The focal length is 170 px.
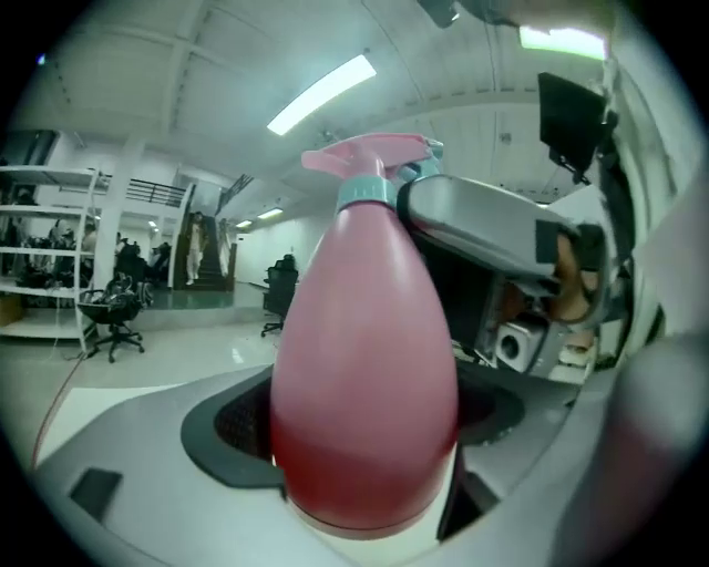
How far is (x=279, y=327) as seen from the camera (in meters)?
2.01

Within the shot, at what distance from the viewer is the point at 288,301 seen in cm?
192.6

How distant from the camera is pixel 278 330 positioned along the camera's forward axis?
2.07m

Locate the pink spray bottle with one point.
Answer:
(366, 375)
